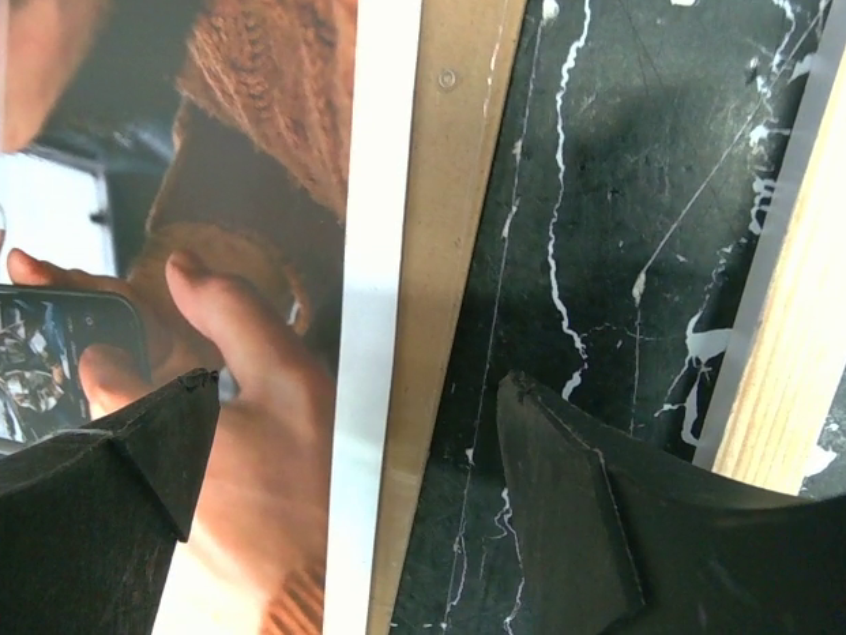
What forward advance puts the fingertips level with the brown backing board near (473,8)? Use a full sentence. Along the gripper's pointing direction, the brown backing board near (473,8) lies ahead of the fingertips by 55 mm.
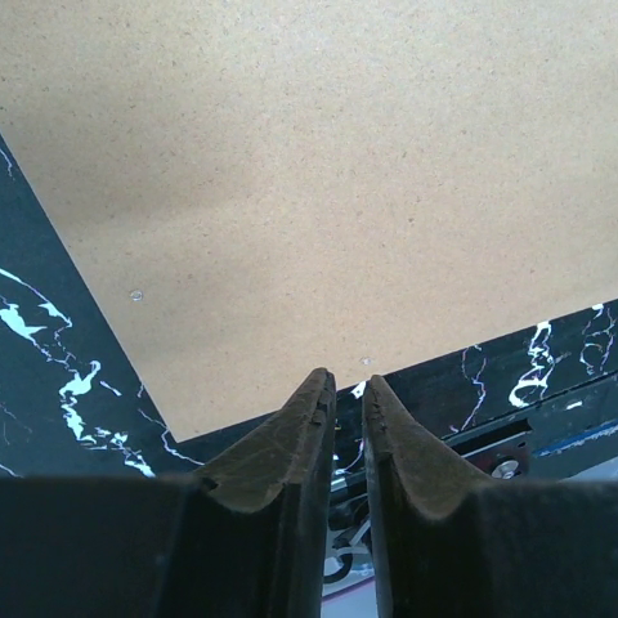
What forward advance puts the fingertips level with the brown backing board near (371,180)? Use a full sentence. Along the gripper's pointing direction, the brown backing board near (371,180) lies ahead of the fingertips by 84 mm.
